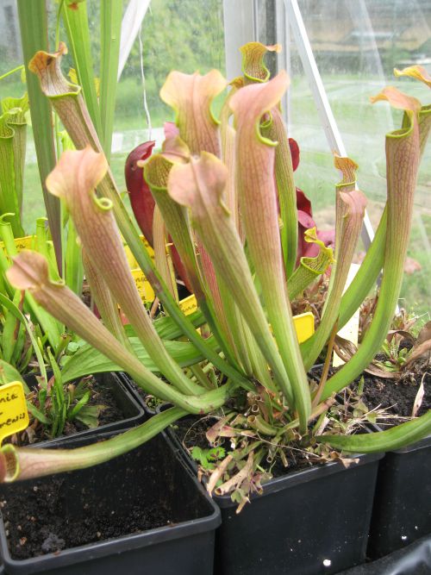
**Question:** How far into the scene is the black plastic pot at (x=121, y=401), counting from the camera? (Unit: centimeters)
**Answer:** 60.3 cm

